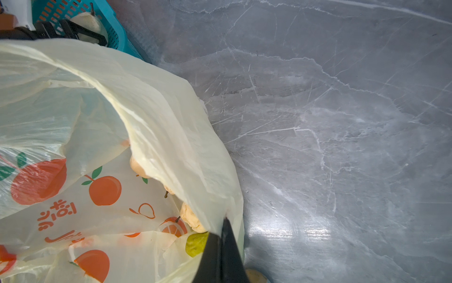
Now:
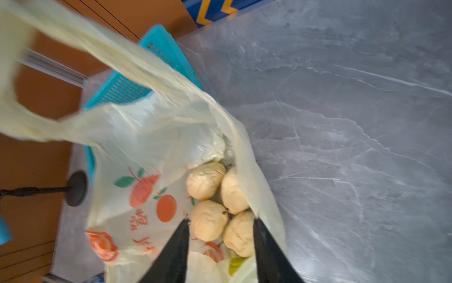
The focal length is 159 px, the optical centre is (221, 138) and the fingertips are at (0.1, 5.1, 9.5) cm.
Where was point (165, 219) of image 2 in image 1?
[106, 203]
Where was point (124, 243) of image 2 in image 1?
[29, 247]
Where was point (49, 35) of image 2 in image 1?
out of view
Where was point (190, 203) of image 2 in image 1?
[141, 181]
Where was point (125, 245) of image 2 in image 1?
[29, 250]
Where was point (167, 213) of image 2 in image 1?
[108, 196]
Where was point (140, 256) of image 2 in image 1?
[60, 254]
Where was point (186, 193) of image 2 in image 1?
[132, 172]
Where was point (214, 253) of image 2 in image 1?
[177, 228]
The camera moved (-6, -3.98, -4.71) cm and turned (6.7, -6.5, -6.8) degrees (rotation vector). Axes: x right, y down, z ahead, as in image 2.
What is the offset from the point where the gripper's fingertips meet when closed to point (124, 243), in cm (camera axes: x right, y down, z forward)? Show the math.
In image 1: (29, 247)
Lens distortion: small
With the camera's turn undone = (29, 247) rotated by (-6.7, 6.5, 6.8) degrees = (45, 238)
Parallax in x = 45 - 124 = -79 px
Pixels from centre = 45 - 221 = -176 px
Depth = (focal length × move right - pixels from centre × move ahead) / parallax = (159 × (-6) - (-176) × (-4.71)) / (-79) = (-954 - 828.96) / (-79) = -1782.96 / (-79) = 22.6 cm
Right of the camera ≈ -13.8 cm
Down from the camera ≈ 14.0 cm
From the fingertips = (right, down, depth) - fingertips = (-13.8, 14.0, 22.6) - (0.1, 5.1, 9.5) = (-13.9, 8.9, 13.1) cm
Would closing now pinch that exact spot? no
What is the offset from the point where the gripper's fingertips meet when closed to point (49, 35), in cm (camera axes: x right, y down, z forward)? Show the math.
In image 1: out of view, so can't triangulate
Depth by eye ≈ 10.0 cm
Right of the camera ≈ -10.9 cm
Down from the camera ≈ -6.1 cm
From the fingertips = (right, down, depth) - fingertips = (-10.9, -6.1, 10.0) - (0.1, 5.1, 9.5) = (-11.0, -11.2, 0.5) cm
Would closing now pinch that exact spot? no
